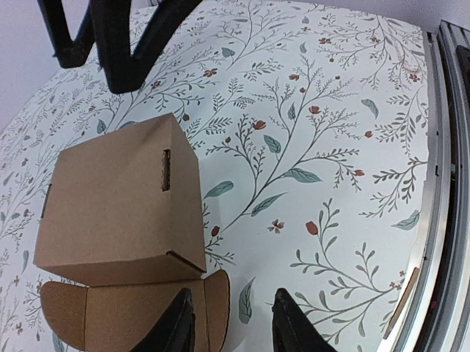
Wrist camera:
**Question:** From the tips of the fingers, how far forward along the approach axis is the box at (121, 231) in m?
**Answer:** 0.039

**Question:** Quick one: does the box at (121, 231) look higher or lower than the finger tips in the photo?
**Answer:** higher

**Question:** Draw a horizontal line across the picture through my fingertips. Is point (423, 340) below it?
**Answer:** yes

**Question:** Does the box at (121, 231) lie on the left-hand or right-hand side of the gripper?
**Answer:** left

